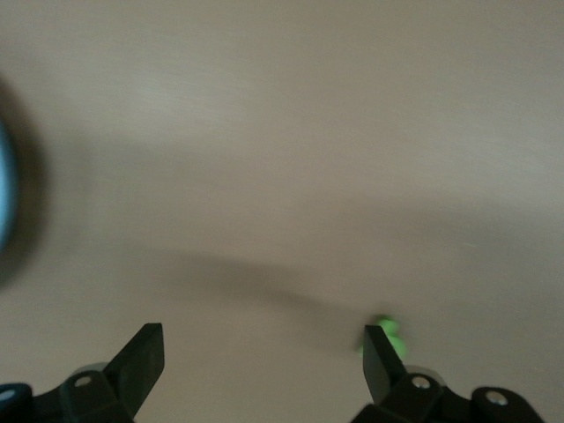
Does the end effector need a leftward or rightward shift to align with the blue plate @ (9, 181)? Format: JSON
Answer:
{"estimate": "left"}
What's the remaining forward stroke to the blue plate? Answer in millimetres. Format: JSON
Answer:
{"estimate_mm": 66}
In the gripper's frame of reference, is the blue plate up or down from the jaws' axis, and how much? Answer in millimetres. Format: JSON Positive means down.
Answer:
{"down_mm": -79}
